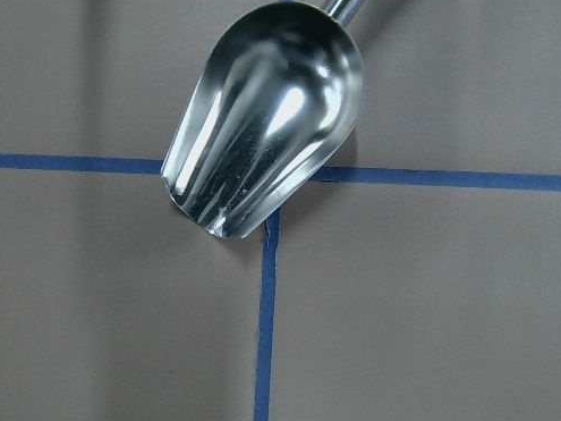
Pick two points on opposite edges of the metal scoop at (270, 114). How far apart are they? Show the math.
Physical size ≈ 14.7 cm
Endpoints: (217, 235), (317, 9)
Size in pixels = √((317 − 217)² + (235 − 9)²) = 247 px
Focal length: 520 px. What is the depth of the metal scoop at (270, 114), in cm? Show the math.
Distance = focal length × physical size / size in pixels = 520 × 14.7 / 247 = 30.9 cm
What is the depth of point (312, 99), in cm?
32.1
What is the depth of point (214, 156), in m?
0.33
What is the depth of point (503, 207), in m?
0.34
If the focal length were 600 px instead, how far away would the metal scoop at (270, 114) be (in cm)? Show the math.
Distance = focal length × physical size / size in pixels = 600 × 14.7 / 247 = 35.7 cm
